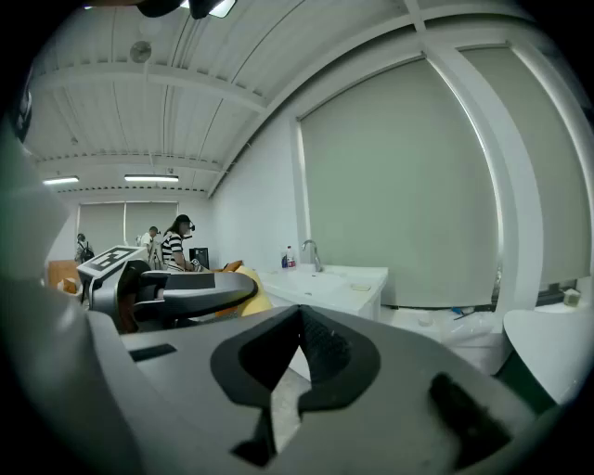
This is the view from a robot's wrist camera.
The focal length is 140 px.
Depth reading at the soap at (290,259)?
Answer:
around 1.26 m
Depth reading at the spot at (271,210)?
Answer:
around 1.63 m
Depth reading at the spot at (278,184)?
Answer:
around 1.53 m
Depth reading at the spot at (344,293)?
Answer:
around 0.62 m
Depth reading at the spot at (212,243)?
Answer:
around 3.96 m
